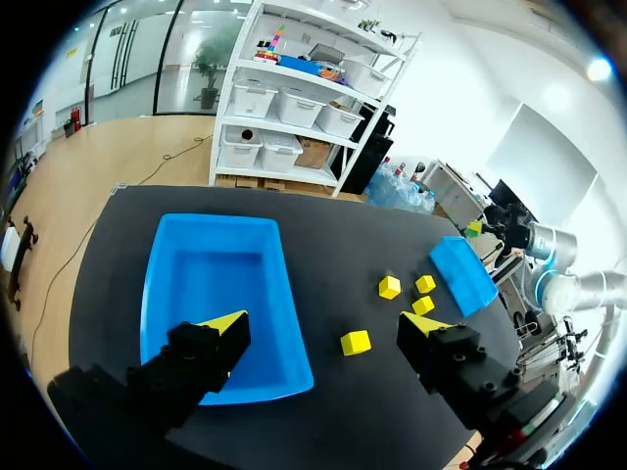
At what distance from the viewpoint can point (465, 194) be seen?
7.724ft

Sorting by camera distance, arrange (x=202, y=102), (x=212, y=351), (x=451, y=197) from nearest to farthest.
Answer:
(x=212, y=351), (x=202, y=102), (x=451, y=197)

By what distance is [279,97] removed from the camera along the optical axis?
1222mm

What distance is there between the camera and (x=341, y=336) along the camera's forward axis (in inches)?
11.27

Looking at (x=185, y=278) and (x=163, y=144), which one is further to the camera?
(x=163, y=144)

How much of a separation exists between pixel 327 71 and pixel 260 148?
78.4 centimetres

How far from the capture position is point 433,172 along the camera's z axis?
103.20 inches

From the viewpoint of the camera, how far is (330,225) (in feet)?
1.463

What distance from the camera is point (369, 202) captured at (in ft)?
6.744

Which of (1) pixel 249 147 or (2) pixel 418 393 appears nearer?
(2) pixel 418 393

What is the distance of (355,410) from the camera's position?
0.209 metres

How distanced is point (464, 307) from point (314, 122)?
1609 millimetres

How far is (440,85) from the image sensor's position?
164.8 centimetres

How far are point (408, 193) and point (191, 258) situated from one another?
6.052 ft

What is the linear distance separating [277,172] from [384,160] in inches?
46.44

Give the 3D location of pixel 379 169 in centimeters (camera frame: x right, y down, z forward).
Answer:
(56.4, -69.5, 192.7)

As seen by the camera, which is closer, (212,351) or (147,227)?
(212,351)

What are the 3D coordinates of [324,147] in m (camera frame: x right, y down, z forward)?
(0.014, -0.768, 1.603)

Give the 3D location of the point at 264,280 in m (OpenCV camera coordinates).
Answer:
(-0.089, 0.062, 0.297)

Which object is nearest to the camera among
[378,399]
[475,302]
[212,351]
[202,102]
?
[212,351]

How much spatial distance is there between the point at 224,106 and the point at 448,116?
8.503ft

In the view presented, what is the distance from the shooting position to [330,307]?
0.312 meters

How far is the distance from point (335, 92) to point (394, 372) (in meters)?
1.993
